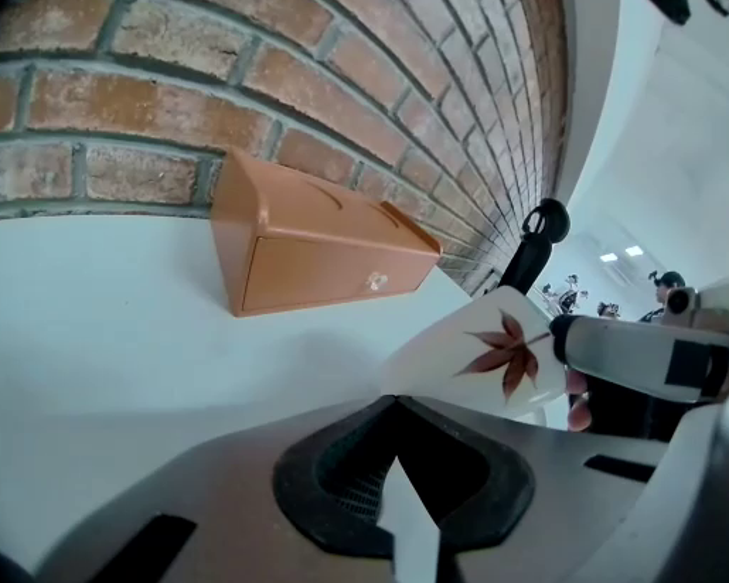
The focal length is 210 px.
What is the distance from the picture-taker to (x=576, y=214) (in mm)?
1698

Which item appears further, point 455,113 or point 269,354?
point 455,113

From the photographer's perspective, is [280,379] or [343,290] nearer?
[280,379]

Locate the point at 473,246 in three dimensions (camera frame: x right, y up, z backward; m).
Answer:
(0.442, 0.186, -0.797)

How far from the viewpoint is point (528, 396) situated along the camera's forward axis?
90 mm

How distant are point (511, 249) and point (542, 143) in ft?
3.420

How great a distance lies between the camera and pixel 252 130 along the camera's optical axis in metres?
0.171

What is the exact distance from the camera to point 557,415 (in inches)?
9.52

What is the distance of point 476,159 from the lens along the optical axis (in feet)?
1.298

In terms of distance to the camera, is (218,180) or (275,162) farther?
(275,162)

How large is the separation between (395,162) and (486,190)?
386 mm

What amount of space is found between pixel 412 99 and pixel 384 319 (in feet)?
0.957

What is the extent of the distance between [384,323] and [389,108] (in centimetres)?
26.9

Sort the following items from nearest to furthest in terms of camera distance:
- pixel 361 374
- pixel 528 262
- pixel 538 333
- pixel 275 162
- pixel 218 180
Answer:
1. pixel 538 333
2. pixel 361 374
3. pixel 218 180
4. pixel 275 162
5. pixel 528 262

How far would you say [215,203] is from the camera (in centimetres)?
18.6

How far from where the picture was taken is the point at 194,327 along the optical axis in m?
0.119

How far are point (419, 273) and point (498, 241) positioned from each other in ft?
3.272

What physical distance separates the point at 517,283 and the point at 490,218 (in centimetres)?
26.5

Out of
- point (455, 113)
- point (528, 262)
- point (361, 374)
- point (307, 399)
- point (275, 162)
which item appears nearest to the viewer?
point (307, 399)

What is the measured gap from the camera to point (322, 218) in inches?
6.43

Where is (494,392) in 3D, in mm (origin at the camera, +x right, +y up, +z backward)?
(68, -54, -95)

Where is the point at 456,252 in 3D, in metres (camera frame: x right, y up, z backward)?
(0.332, 0.144, -0.726)

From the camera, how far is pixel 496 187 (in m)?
0.549
